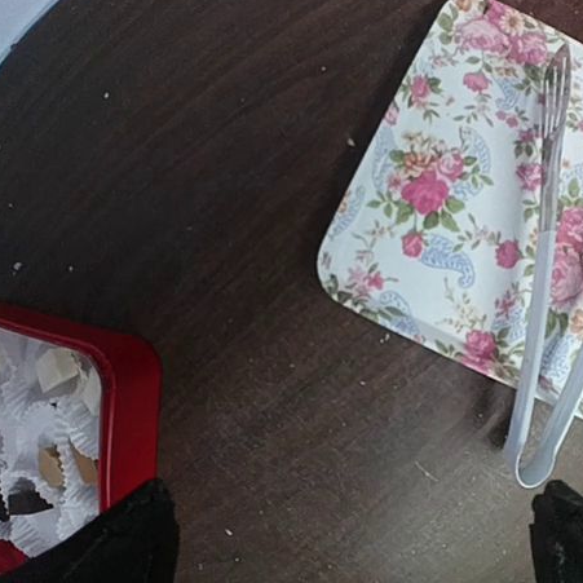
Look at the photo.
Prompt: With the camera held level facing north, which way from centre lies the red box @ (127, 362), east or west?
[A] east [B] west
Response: [B]

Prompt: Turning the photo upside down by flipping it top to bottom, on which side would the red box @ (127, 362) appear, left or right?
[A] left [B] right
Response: [A]

